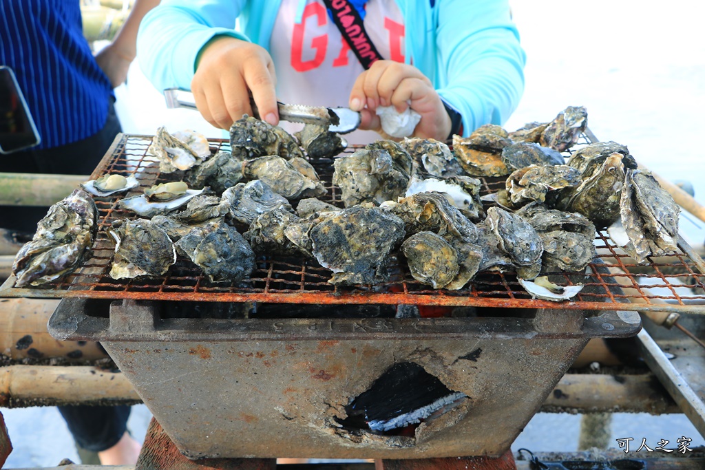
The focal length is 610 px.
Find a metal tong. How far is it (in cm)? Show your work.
Pixel: (286, 112)
Edge pixels: (164, 96), (359, 122)
Apparent span = √((359 - 164)² + (122 - 96)²) = 197 px
Real span ≈ 22.6 cm
Depth = focal length × real span / apparent span = 610 × 22.6 / 197 = 70.0 cm
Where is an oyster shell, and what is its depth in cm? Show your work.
Pixel: (58, 241)
Edge pixels: (21, 287), (92, 198)
Apparent span = √((92 - 21)² + (287 - 198)²) = 114 px
Real span ≈ 9.1 cm
Depth = focal length × real span / apparent span = 610 × 9.1 / 114 = 48.7 cm
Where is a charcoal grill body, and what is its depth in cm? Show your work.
Pixel: (332, 371)
Edge pixels: (49, 328), (633, 332)
Apparent span = √((633 - 49)² + (332 - 328)²) = 584 px
Real span ≈ 49.2 cm
Depth = focal length × real span / apparent span = 610 × 49.2 / 584 = 51.4 cm
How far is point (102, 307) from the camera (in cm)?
51.1
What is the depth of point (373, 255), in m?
0.47
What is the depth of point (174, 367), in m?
0.50
